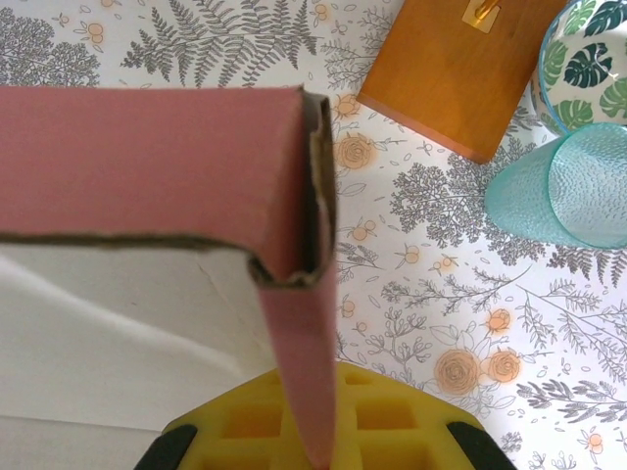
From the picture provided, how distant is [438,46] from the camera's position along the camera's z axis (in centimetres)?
30.5

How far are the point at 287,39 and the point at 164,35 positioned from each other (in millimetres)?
100

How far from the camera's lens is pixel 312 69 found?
0.32 metres

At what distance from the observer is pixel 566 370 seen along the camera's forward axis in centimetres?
32.6

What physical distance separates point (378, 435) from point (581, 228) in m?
0.28

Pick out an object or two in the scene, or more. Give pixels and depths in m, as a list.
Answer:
- leaf-patterned bowl (583, 59): 0.317 m
- teal tumbler (568, 186): 0.298 m

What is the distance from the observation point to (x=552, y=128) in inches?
11.54

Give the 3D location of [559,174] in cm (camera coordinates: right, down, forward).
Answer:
(19.3, -4.8, 30.0)

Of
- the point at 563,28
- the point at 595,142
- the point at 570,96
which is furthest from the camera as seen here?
the point at 570,96

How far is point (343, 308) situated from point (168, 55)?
251mm

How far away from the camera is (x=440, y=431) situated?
0.198 feet

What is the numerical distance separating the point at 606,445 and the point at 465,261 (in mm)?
202

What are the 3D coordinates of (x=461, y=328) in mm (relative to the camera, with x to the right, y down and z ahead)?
(122, 79, 321)

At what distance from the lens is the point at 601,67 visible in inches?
12.51

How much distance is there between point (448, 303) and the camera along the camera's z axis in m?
0.32

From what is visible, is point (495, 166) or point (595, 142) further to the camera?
point (495, 166)

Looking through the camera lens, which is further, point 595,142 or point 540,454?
point 540,454

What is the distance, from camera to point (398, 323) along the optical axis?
317 millimetres
